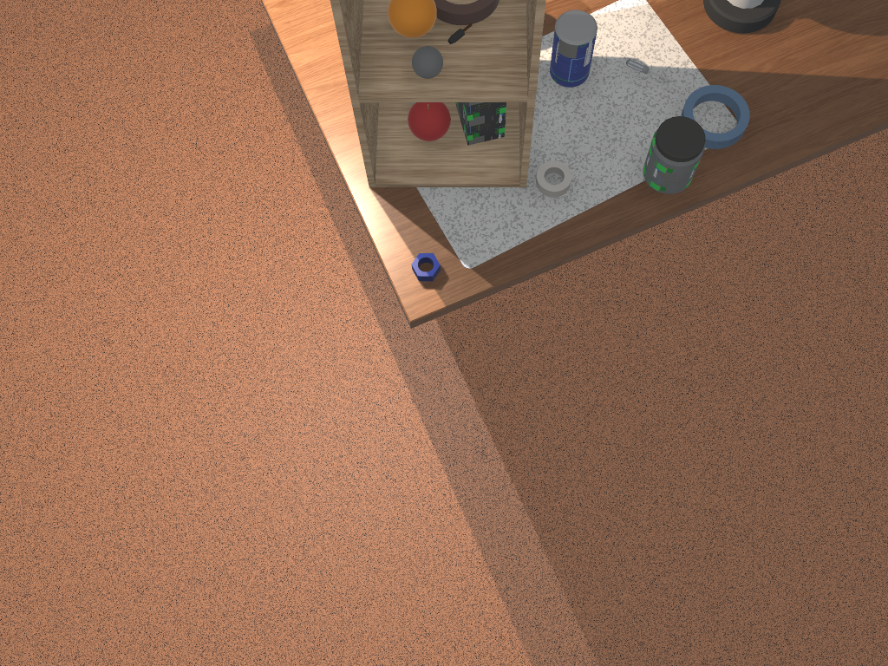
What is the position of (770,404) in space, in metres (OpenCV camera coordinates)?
(0.786, 0.172, 2.357)

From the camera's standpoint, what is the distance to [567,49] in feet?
5.028

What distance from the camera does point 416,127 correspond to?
5.066 feet

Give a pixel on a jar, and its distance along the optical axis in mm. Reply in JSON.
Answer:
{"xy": [674, 154], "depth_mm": 1451}

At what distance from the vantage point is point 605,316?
244.6 cm

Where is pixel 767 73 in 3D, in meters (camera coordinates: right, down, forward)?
(0.538, -0.432, 1.627)

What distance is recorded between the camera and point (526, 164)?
1.497 meters

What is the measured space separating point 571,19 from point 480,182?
0.288m

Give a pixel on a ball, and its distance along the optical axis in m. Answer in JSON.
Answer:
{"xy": [427, 62], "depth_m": 1.308}

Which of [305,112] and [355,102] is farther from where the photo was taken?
[305,112]

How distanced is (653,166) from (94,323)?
5.139ft

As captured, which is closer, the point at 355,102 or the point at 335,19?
the point at 335,19

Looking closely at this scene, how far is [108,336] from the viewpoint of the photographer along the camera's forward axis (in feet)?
8.092

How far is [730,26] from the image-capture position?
1.642 metres

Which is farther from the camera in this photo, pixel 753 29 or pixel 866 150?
pixel 866 150

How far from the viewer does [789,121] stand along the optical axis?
5.232 feet

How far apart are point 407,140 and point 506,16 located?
0.292 meters

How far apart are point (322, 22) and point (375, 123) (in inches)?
10.33

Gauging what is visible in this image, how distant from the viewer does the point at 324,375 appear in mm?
2415
